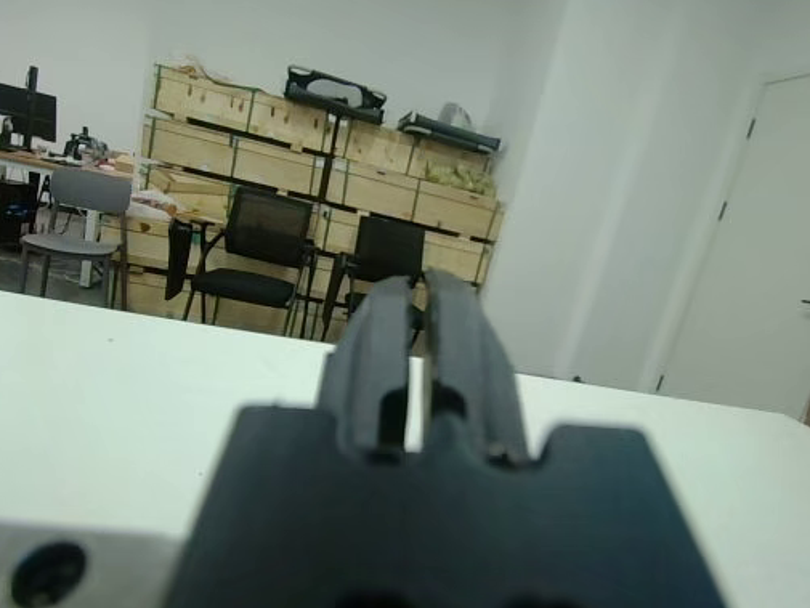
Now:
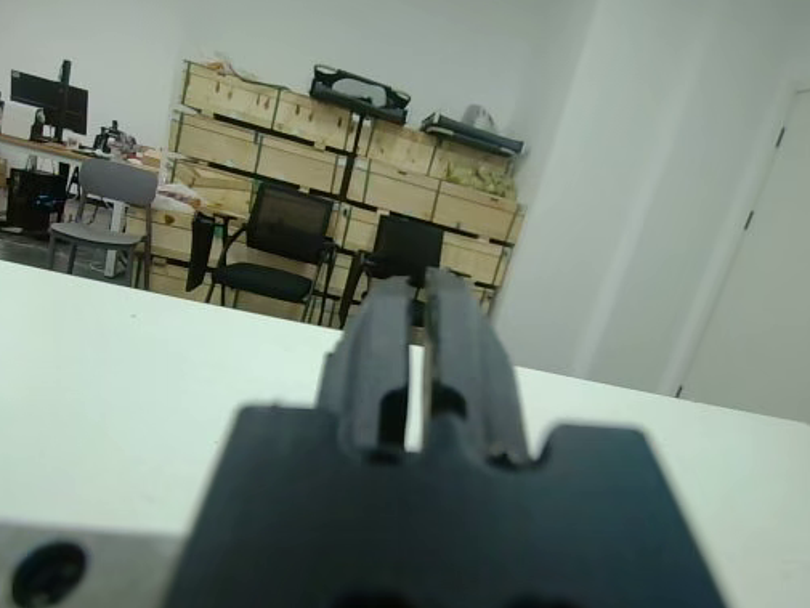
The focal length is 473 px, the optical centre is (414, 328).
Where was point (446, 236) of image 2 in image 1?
[427, 235]
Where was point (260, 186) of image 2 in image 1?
[237, 190]
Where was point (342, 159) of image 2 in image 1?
[320, 161]
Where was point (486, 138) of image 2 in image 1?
[464, 136]
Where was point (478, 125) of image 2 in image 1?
[455, 124]
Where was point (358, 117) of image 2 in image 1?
[334, 118]
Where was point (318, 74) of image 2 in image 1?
[292, 75]
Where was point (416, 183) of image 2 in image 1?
[395, 183]
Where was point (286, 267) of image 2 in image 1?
[266, 271]
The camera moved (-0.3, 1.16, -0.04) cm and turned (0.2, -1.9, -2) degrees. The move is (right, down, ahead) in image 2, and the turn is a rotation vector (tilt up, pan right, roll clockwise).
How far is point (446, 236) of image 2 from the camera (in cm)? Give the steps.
In image 1: (427, 235)
Lens distortion: small
Corrected for the turn = (427, 235) rotated by (-0.2, 1.9, 2) degrees = (446, 237)
Shift in y = 237 - 236 = 1 px, too small to triangulate
Estimated depth ~ 280.2 cm
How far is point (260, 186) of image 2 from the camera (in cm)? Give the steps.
In image 1: (237, 190)
Lens distortion: small
Corrected for the turn = (237, 190) rotated by (-0.2, 1.9, 2) degrees = (260, 188)
Shift in y = 188 - 186 = 2 px, too small to triangulate
Estimated depth ~ 263.5 cm
